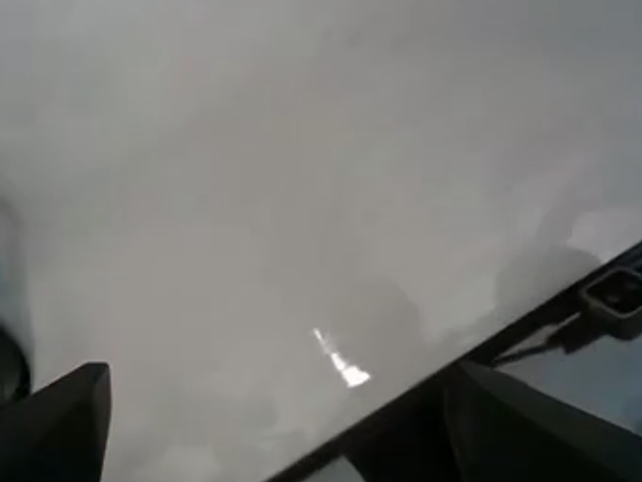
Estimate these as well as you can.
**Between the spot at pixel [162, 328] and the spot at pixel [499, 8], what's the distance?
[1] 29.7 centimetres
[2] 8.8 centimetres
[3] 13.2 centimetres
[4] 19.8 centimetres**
[1] 29.7 centimetres

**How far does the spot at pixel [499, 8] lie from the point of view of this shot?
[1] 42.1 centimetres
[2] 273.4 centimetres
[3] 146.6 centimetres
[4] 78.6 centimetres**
[1] 42.1 centimetres

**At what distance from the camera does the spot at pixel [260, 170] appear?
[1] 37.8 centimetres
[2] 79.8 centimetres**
[1] 37.8 centimetres

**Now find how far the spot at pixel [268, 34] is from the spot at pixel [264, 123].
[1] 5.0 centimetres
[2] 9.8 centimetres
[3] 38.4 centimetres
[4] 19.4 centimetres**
[1] 5.0 centimetres

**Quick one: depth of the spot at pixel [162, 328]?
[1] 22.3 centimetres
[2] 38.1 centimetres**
[2] 38.1 centimetres

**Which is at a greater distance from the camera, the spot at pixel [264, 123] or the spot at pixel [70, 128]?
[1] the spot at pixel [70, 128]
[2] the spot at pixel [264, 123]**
[2] the spot at pixel [264, 123]

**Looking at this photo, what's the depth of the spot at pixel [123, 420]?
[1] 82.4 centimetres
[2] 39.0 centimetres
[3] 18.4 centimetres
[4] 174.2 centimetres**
[2] 39.0 centimetres

